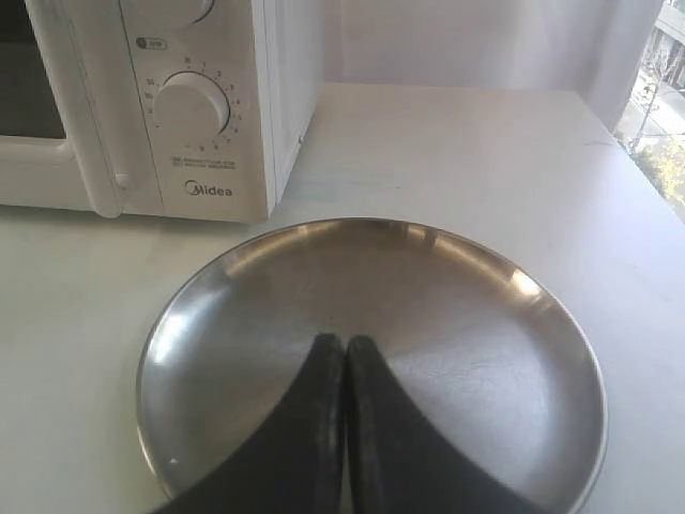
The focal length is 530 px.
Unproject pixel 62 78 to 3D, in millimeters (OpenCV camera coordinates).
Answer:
(-167, -94, 319)

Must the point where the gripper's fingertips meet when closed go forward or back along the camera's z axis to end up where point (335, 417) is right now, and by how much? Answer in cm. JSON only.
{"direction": "back", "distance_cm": 3.6}

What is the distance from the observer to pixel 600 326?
1.125 feet

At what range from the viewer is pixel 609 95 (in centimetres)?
74.5

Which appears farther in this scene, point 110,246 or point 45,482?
point 110,246

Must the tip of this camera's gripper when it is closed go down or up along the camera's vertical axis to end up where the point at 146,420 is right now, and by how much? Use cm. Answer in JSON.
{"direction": "down", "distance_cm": 6.0}

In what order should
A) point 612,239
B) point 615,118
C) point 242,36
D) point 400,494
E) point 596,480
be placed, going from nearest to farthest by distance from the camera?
point 400,494
point 596,480
point 242,36
point 612,239
point 615,118

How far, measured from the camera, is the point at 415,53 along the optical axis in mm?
754

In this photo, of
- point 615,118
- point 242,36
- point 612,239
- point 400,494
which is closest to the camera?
point 400,494

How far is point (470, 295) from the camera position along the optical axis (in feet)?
1.166

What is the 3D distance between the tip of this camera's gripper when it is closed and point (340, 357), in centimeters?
1.9

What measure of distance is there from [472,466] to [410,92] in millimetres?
652

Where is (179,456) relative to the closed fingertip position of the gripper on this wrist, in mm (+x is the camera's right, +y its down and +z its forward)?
(-79, 73, 135)

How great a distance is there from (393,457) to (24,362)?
0.314 metres

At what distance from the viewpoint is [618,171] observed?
51.4cm

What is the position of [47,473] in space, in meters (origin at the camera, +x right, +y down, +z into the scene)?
(-0.142, 0.115, 0.257)

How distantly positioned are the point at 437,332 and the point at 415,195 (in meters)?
0.174

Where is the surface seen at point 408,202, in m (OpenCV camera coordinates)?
(0.059, -0.028, 0.462)

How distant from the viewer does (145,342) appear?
1.075 ft

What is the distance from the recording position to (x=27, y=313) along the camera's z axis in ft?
1.139

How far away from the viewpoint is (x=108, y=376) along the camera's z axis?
306 millimetres

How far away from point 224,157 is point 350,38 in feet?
1.493

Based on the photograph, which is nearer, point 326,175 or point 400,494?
point 400,494

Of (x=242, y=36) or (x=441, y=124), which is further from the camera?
(x=441, y=124)

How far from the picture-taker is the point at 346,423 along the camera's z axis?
10.0cm

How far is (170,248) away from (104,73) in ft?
0.440

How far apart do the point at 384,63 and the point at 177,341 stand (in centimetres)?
57.7
